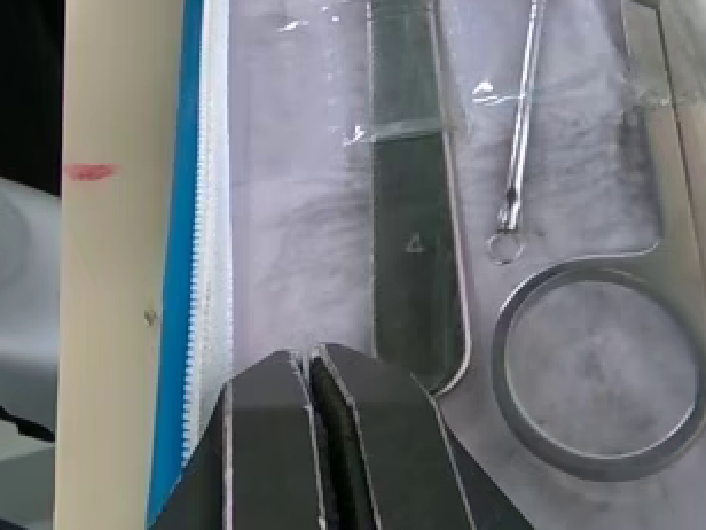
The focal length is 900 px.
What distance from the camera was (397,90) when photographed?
12.5cm

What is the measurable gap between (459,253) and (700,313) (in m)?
0.03

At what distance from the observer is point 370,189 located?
0.12 metres

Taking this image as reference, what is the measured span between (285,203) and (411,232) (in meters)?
0.02

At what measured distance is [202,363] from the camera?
0.11m

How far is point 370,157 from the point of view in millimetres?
120

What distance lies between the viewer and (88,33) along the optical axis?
0.516 feet

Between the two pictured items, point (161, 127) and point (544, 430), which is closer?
point (544, 430)

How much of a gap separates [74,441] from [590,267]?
0.215ft

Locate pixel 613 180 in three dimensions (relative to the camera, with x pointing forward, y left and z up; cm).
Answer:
(11.4, -3.1, 1.0)

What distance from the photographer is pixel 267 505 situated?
0.07 metres

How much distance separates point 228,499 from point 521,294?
0.172 ft

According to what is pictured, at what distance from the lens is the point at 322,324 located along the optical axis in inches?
4.26

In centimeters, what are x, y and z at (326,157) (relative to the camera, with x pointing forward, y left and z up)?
(12.2, 0.4, 1.4)

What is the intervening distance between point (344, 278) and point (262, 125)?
29 millimetres

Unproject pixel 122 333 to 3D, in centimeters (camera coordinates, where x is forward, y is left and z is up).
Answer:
(11.6, 3.1, -0.9)

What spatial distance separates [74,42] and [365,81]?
0.06 m

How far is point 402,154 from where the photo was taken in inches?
4.68

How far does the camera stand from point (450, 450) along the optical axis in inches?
3.05

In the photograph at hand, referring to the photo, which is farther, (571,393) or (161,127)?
(161,127)

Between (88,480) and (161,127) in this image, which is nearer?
(88,480)
